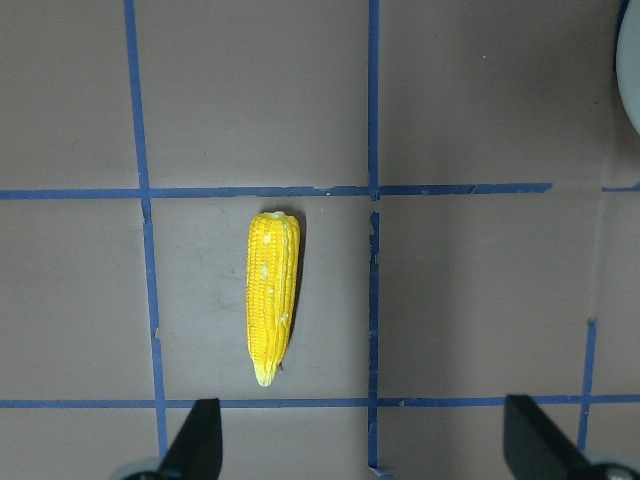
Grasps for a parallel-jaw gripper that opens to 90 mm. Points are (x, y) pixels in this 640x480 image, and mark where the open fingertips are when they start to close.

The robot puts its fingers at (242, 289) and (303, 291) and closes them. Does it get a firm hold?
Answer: Yes

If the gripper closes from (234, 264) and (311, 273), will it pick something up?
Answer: Yes

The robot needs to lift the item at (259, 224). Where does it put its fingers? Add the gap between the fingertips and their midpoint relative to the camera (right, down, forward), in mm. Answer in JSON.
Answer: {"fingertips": [[240, 296], [304, 298]], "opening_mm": 69, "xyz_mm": [-55, 62, 493]}

